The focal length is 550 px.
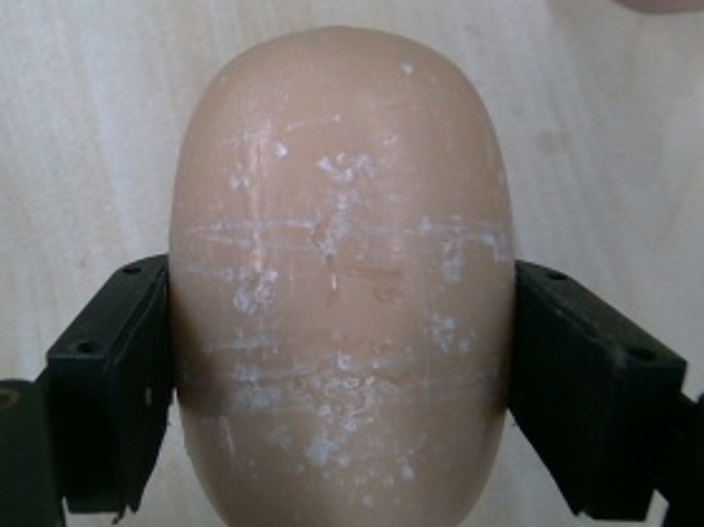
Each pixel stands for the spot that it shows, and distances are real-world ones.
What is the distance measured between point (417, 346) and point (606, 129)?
99mm

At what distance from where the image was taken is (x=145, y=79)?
0.426 ft

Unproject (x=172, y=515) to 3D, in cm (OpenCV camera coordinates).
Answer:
(-4.7, 6.5, 13.8)

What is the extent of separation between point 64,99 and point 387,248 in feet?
0.340

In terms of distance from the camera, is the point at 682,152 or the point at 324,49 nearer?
the point at 324,49

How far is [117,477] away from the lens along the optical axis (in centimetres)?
6.4

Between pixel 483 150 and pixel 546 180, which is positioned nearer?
pixel 483 150

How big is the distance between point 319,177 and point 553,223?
0.091m

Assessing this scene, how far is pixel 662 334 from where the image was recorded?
147 millimetres

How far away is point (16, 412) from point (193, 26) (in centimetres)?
10.5

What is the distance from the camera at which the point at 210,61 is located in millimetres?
131

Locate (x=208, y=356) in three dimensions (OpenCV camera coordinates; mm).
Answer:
(-20, 13, 74)

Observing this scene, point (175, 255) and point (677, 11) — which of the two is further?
point (677, 11)

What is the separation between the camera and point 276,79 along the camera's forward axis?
2.84 inches

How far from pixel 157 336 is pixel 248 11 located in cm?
9.2

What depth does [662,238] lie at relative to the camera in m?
0.146

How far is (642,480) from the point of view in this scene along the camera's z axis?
0.072 m

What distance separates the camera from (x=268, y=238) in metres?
0.069

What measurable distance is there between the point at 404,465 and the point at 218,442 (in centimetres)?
2.6

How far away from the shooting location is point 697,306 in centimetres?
14.8

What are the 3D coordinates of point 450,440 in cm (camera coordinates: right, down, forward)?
(1.3, 2.4, 7.7)
